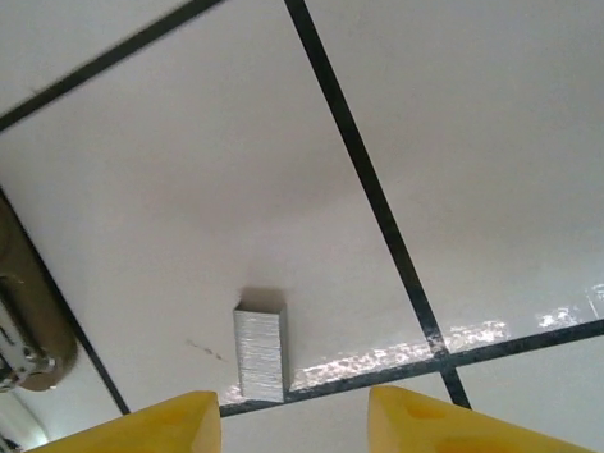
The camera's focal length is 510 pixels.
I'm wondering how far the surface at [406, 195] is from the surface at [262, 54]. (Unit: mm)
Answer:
45
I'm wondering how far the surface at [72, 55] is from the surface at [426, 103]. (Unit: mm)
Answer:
86
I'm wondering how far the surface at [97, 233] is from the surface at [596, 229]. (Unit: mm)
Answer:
122
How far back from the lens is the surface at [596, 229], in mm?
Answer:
108
